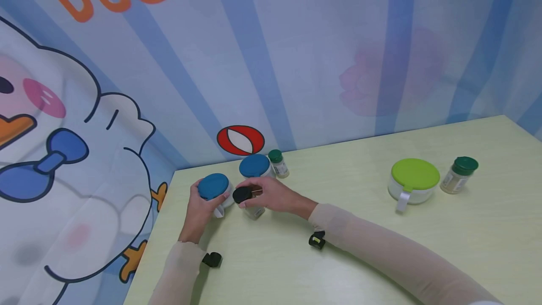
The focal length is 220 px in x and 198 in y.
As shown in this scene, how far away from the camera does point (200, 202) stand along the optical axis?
0.52 metres

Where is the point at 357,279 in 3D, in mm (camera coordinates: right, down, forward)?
(167, 274, 428)

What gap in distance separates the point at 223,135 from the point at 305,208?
13.85 inches

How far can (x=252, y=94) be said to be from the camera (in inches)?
20.88

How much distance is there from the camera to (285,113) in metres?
0.58

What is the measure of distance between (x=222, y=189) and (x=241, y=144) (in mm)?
177

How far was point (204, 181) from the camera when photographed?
22.91 inches

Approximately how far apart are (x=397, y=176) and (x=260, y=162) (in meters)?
0.32

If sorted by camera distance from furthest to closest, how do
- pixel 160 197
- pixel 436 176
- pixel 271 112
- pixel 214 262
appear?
pixel 160 197
pixel 271 112
pixel 214 262
pixel 436 176

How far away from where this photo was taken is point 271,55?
18.11 inches

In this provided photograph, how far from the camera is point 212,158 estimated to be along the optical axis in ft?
2.40

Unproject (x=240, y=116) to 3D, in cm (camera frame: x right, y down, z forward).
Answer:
(-8.4, -10.7, 58.2)

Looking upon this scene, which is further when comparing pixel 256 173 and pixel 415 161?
pixel 256 173

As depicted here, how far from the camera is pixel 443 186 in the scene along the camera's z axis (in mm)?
480

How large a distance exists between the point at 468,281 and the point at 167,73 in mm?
647

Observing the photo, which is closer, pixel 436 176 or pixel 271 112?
pixel 436 176

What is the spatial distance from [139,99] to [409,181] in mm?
652

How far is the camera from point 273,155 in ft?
1.86

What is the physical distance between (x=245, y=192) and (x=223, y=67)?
0.31 metres

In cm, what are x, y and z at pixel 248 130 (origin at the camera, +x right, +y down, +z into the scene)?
(-6.8, -7.0, 63.1)

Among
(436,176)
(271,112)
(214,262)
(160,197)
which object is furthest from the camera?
(160,197)

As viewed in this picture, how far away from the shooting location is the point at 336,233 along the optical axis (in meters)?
0.40

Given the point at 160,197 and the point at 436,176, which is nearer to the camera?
the point at 436,176
